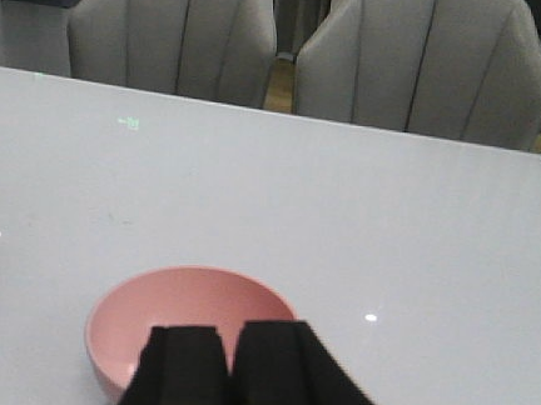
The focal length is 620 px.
- Tell me the distance from the camera to pixel x=370, y=283.
- 548 mm
- Determine whether pixel x=463, y=349 or pixel x=202, y=5 is closer to the camera.
- pixel x=463, y=349
- How far would I have to move to get from pixel x=24, y=248 to pixel x=202, y=5 in a straight line?
- 978 mm
- How far does pixel x=24, y=248 lie from the point of view of this shot?
- 531 mm
